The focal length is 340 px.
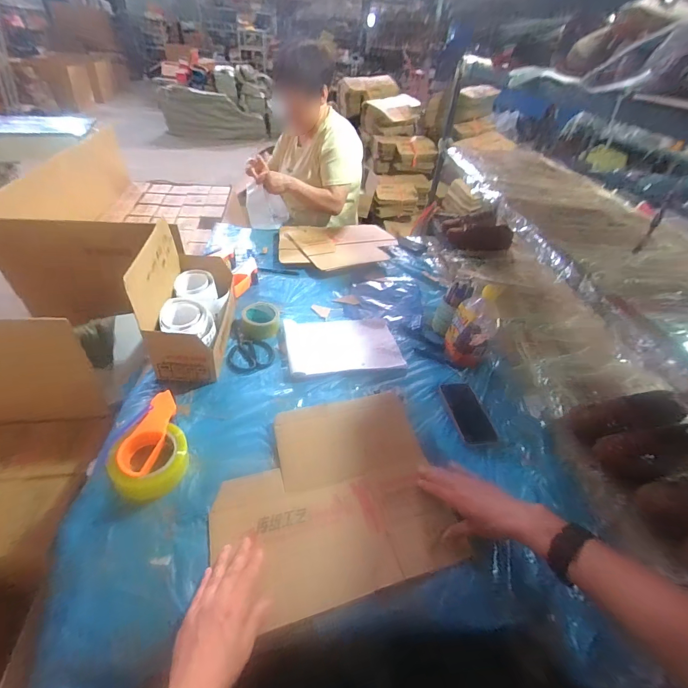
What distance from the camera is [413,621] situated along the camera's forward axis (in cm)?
51.2

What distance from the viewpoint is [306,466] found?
628 mm

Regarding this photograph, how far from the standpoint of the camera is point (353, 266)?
1.217 m

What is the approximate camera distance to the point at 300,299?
1.030 metres

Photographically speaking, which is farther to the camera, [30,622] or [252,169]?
[252,169]

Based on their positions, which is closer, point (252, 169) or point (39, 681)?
point (39, 681)

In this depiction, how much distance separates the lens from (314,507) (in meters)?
0.587

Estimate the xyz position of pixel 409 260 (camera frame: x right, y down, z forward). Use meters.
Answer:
(0.251, -0.325, 1.313)

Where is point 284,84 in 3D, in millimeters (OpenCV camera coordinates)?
(-236, -1029, 1313)

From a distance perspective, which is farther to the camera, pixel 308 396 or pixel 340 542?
pixel 308 396

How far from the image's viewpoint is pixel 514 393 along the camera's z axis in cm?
80.6

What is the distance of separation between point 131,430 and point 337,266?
31.61 inches

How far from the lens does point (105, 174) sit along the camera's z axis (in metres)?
1.958

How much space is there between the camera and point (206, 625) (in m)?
0.418

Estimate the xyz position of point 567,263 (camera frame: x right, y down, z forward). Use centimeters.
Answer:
(47.1, -17.2, 72.4)

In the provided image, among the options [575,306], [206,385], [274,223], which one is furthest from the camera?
[274,223]

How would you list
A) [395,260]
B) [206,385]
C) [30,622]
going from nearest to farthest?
1. [30,622]
2. [206,385]
3. [395,260]

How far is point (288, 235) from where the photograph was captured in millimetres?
1270

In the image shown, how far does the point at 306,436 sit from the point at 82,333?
30.50 inches

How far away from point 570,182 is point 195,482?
1490 millimetres

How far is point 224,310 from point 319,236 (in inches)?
25.95

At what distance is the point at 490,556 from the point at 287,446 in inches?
14.79

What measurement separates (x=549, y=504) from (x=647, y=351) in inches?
12.46
